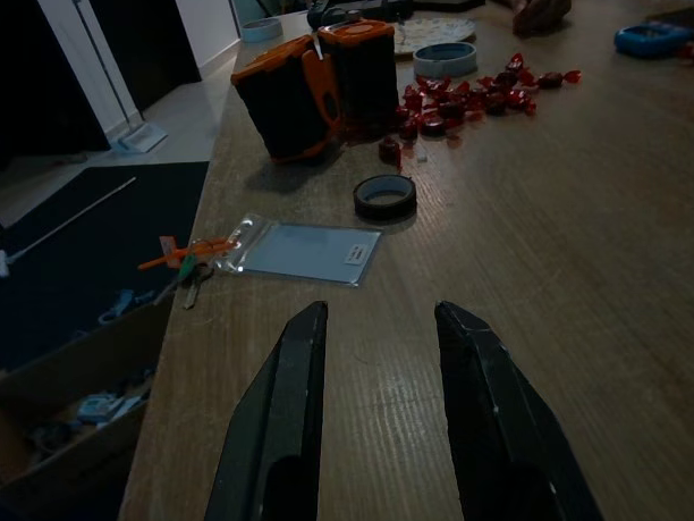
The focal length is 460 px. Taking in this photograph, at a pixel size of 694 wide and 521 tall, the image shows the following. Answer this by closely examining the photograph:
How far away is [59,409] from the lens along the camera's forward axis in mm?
1035

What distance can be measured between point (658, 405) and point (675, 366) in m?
0.03

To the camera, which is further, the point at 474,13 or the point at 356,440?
the point at 474,13

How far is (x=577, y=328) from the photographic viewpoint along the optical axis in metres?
0.23

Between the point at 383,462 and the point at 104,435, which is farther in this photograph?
the point at 104,435

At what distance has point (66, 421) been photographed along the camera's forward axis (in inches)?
39.19

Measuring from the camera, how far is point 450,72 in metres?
0.54

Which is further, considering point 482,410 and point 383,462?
point 383,462

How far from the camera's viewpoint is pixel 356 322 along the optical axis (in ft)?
0.84

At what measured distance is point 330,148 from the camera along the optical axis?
0.44 m

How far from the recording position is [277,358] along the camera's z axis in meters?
0.09

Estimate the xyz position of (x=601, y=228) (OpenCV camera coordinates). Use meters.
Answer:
(0.163, -0.020, 0.289)

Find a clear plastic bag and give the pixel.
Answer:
(305, 249)

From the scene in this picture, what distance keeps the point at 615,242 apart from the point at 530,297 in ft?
0.24

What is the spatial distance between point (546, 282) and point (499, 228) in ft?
0.19

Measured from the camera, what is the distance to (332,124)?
417mm

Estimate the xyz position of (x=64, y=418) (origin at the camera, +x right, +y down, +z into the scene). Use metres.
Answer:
(-0.626, 0.349, 1.010)

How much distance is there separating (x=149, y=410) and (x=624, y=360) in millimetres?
233
